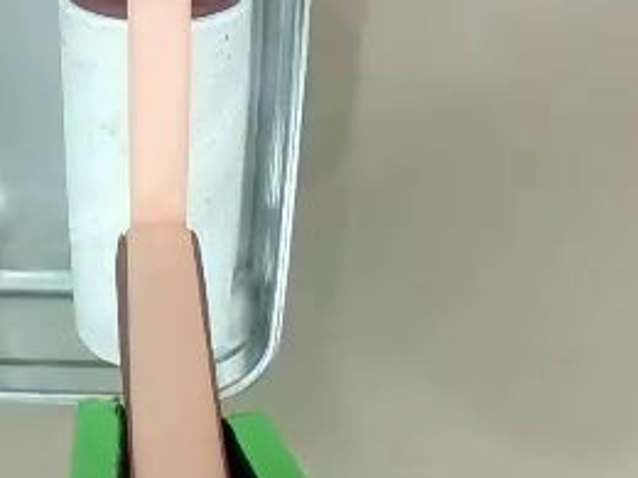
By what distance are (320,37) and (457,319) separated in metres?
0.132

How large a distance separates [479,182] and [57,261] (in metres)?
0.157

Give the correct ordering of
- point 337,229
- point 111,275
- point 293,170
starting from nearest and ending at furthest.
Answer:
point 111,275
point 293,170
point 337,229

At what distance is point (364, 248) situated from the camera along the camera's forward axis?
0.332 meters

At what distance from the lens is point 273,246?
0.266 m

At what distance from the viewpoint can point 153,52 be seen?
0.164 m

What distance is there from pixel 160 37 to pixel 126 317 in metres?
0.053

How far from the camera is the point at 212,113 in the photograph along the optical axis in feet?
0.620

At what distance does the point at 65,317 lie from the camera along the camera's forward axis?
31.0 centimetres

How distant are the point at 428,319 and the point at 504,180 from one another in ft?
0.218

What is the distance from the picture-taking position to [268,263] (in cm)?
27.0

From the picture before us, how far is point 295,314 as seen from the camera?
344 millimetres

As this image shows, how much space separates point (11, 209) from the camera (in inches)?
11.92

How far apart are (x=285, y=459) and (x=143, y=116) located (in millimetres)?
74

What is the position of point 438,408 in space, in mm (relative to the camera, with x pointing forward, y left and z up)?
(382, -53, -73)

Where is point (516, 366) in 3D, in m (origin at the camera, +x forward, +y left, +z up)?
(0.374, -0.086, -0.054)

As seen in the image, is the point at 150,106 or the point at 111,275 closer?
the point at 150,106

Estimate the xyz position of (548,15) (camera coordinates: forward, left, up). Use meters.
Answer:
(0.291, -0.079, 0.075)

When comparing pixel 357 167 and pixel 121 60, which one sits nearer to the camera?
pixel 121 60

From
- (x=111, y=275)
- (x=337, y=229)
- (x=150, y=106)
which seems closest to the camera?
(x=150, y=106)

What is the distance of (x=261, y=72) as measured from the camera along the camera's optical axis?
25.4 cm

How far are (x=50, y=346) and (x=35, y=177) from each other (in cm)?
6.0

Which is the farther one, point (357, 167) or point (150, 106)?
point (357, 167)
